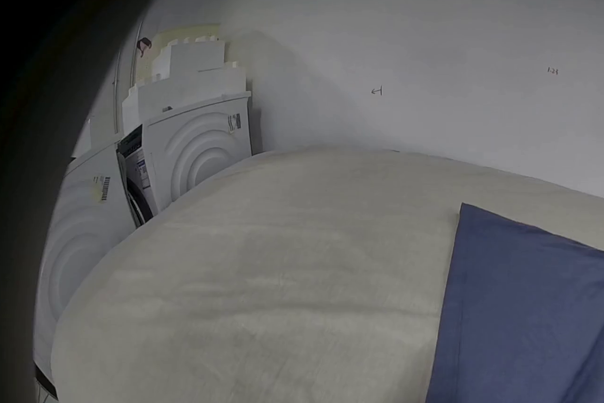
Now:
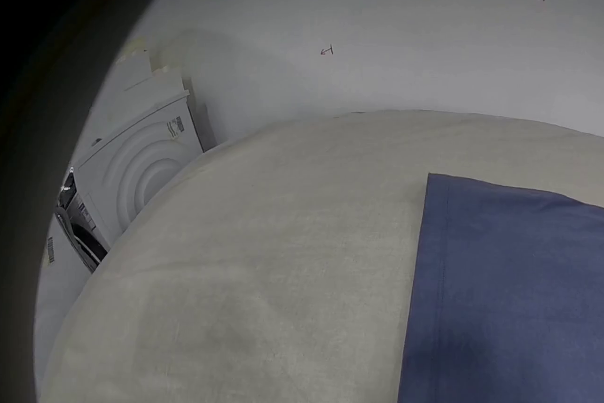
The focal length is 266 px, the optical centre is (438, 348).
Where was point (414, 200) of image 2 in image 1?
[450, 221]
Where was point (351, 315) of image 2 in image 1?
[421, 265]
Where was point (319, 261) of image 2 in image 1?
[398, 241]
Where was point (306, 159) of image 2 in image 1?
[368, 181]
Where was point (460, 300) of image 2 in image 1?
[477, 266]
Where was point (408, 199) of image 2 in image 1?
[446, 220]
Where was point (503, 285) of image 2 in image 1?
[499, 264]
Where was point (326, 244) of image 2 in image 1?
[400, 233]
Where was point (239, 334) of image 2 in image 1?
[348, 264]
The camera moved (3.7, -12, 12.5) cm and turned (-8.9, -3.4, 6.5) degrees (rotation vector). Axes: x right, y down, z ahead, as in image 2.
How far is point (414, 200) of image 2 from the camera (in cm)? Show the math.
Same point in image 1: (450, 221)
Lens distortion: too large to triangulate
Depth by eye ~ 22.3 cm
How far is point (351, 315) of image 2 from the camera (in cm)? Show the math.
Same point in image 1: (421, 265)
Lens distortion: small
Without the rotation = (421, 265) rotated by (8.9, 3.4, -6.5) degrees = (424, 219)
Shift in y = 219 - 315 = -96 px
Pixels from centre = 219 - 348 = -129 px
Depth = (focal length * move down - pixels from centre * move ahead) / shift = (266 * (-12) - (-129) * 12.5) / (-96) = (-3192 - (-1612.5)) / (-96) = -1579.5 / (-96) = 16.5 cm
